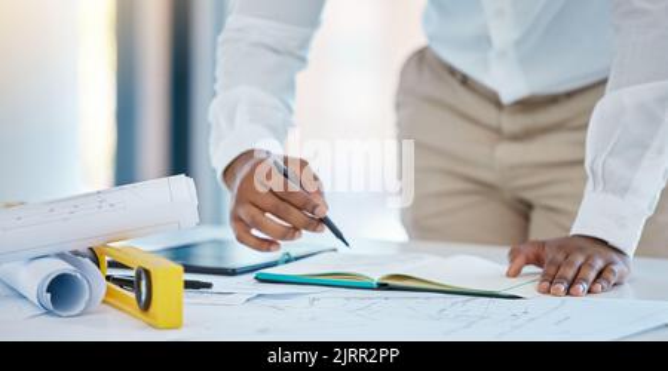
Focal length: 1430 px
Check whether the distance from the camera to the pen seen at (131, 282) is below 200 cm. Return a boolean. True
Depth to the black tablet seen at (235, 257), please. ~152.7 cm.
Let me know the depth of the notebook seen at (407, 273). ~139.6 cm.
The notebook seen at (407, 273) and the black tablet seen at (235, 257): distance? ~22.1 cm.
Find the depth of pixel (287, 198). ~151.7 cm.
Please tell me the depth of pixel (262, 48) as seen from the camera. ~178.1 cm.
